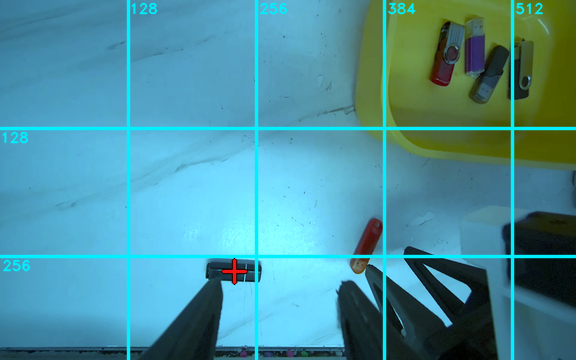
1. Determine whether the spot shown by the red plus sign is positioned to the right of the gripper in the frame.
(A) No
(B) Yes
A
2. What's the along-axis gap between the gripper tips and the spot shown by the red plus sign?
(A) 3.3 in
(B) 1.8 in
A
